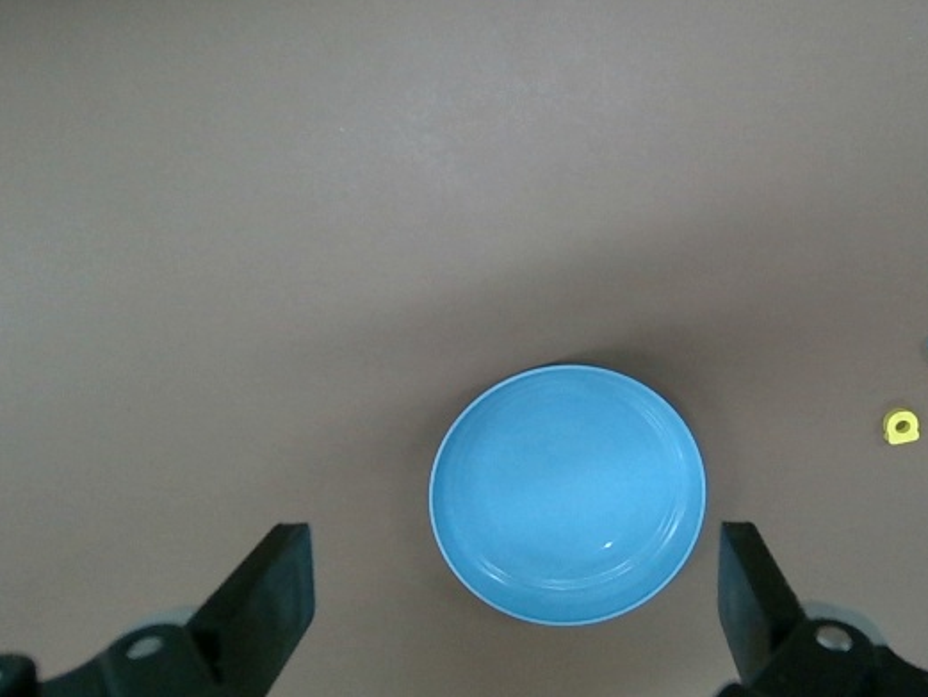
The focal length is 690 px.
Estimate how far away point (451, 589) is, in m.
0.522
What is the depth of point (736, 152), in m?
0.489
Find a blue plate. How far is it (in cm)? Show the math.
Pixel: (569, 482)
Edge pixels: (430, 495), (704, 495)
Apparent size = 704 - 430 = 274 px
Actual size ≈ 19.6 cm
Distance = focal length × actual size / apparent size = 690 × 19.6 / 274 = 49.4 cm
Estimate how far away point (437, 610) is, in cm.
52.4
